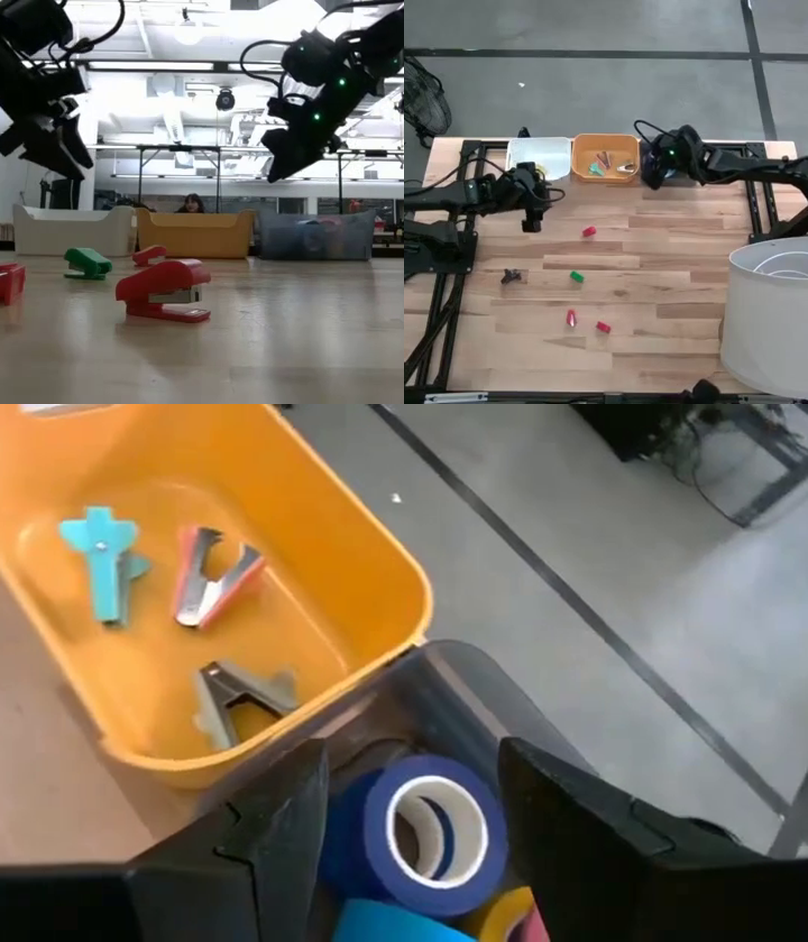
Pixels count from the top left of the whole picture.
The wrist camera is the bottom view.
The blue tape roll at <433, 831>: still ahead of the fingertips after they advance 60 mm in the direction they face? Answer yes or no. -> yes
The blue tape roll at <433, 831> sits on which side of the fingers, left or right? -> right
